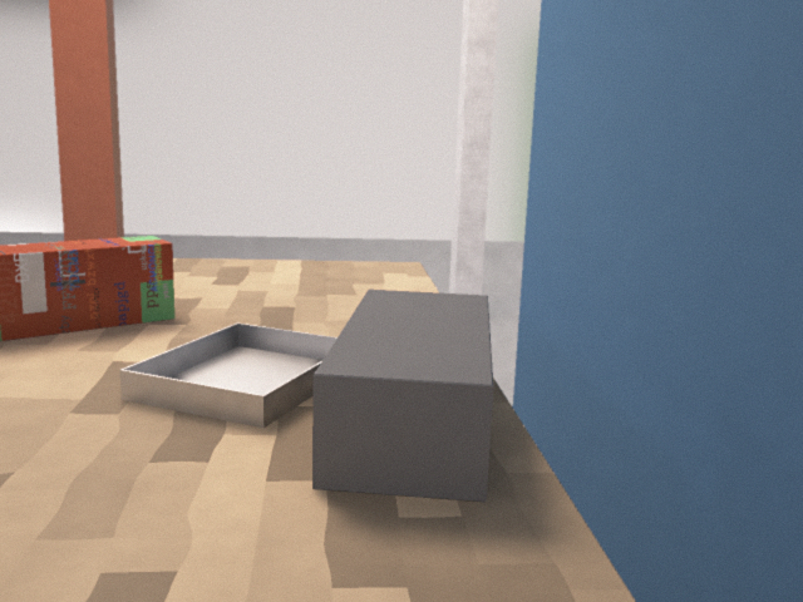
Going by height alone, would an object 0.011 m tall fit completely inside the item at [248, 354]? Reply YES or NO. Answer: YES
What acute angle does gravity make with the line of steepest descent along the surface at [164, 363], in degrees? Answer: 0°
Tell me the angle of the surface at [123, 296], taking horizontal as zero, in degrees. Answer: 90°
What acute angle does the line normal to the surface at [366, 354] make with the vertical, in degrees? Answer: 0°
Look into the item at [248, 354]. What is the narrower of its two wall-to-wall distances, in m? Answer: 0.111 m
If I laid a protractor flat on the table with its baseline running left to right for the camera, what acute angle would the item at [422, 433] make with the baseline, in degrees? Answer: 85°
